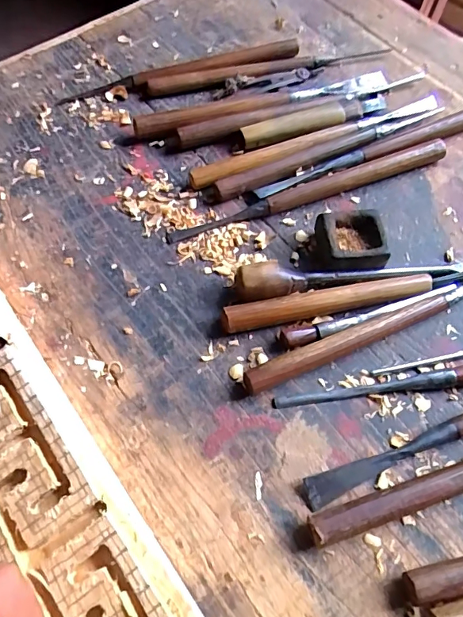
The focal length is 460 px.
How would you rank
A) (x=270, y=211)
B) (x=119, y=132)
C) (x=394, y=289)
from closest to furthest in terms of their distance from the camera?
(x=394, y=289)
(x=270, y=211)
(x=119, y=132)

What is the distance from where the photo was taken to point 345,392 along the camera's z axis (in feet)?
1.04

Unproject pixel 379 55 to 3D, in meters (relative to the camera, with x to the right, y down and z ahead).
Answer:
(0.153, -0.261, 0.472)

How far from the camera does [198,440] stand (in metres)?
0.30

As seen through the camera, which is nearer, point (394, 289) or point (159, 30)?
point (394, 289)

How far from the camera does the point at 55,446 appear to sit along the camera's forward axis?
26.8cm

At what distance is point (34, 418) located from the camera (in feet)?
0.91

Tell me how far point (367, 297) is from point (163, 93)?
0.28m

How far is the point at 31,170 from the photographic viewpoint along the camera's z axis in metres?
0.40

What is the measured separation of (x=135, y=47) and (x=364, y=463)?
456mm

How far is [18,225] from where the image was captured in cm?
37.4

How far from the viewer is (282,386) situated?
0.32m

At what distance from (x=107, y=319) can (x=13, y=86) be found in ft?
0.92

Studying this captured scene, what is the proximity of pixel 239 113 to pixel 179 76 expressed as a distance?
0.249 ft

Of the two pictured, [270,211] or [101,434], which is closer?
[101,434]

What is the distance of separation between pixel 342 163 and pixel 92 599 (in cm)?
36.4

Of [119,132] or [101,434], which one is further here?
[119,132]

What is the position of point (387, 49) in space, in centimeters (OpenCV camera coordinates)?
(16.2, -26.9, 47.6)

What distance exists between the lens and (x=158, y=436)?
30.3 centimetres

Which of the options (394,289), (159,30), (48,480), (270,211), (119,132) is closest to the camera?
(48,480)

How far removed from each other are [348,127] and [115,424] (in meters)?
0.32

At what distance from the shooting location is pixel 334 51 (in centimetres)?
47.7

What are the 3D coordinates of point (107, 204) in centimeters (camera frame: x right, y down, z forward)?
(-10.5, -8.8, 38.7)
